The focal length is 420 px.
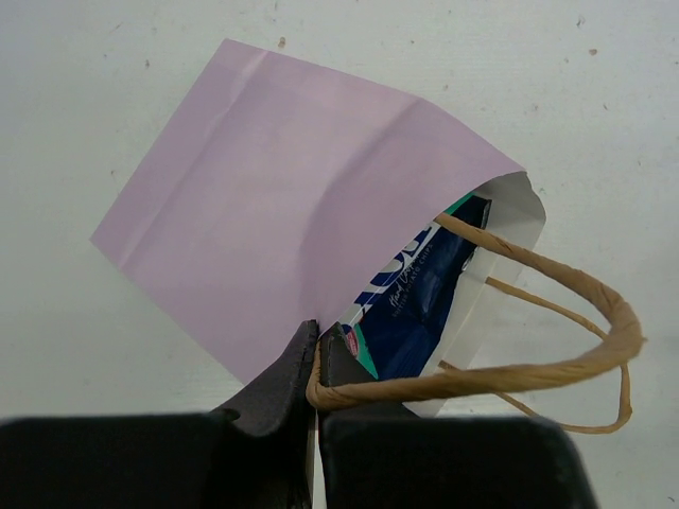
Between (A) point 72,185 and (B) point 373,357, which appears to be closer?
(B) point 373,357

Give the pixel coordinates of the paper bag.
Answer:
(285, 202)

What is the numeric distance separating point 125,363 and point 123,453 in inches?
12.66

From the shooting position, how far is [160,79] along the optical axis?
1.052 ft

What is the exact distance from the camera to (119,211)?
0.306 m

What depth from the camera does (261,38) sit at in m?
0.325

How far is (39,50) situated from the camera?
31.8cm

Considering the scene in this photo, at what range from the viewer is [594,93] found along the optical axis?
0.335 m

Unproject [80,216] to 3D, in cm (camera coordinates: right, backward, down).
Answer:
(-20.4, -31.3, -3.1)

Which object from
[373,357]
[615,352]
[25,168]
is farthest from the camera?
[25,168]

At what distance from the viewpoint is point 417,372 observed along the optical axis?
0.233 meters

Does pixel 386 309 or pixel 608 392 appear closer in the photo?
pixel 386 309

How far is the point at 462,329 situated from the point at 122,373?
250mm

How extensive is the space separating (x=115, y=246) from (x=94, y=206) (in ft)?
0.148

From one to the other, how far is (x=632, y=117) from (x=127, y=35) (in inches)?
16.21

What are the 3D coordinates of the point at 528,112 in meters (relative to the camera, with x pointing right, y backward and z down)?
(0.148, -0.332, -0.117)

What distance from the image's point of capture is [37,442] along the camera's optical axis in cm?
3.2

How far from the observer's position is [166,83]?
0.321 meters
